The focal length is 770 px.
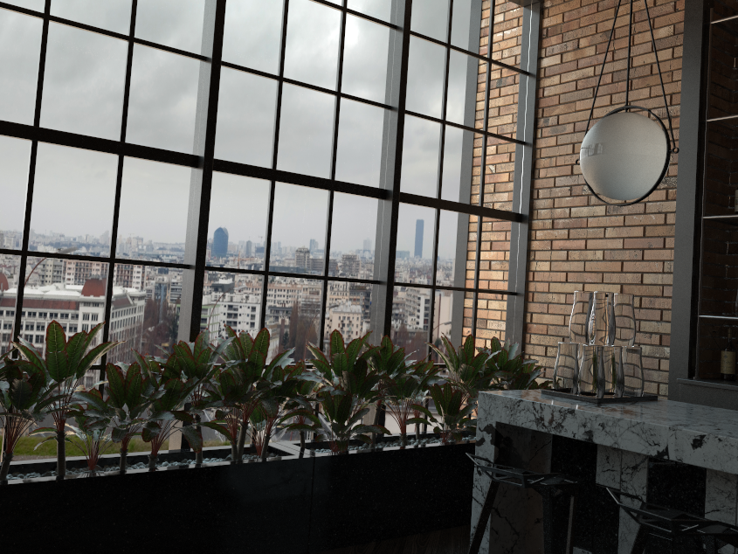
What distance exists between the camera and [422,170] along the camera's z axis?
4.90m

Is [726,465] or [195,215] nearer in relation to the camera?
[726,465]

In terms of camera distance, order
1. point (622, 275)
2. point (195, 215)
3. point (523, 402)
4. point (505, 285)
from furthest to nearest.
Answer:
point (505, 285) > point (622, 275) > point (195, 215) > point (523, 402)

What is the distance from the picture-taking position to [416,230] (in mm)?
4877

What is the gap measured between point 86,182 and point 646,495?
9.04 ft

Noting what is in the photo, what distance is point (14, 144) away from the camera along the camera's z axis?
3463 mm

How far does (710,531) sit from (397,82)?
3322 mm

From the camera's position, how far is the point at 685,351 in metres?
4.40

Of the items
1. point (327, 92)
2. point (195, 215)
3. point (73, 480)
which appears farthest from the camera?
point (327, 92)

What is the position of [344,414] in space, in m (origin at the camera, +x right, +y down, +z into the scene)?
(-0.12, 0.69, 3.93)

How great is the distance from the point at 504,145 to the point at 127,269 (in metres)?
2.77

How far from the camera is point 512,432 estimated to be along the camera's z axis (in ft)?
9.84

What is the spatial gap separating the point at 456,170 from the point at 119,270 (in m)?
2.31

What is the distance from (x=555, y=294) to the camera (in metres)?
5.20

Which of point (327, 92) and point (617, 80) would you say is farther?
point (617, 80)

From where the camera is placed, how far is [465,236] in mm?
5140

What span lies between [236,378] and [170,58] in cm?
163

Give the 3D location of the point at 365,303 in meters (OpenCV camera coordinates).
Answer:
(-0.02, 0.16, 4.65)

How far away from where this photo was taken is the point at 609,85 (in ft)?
16.3

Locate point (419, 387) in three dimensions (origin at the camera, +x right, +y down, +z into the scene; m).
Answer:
(0.28, 0.61, 4.32)

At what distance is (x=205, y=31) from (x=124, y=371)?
176 cm

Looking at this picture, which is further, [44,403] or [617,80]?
[617,80]

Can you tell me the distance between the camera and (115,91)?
147 inches
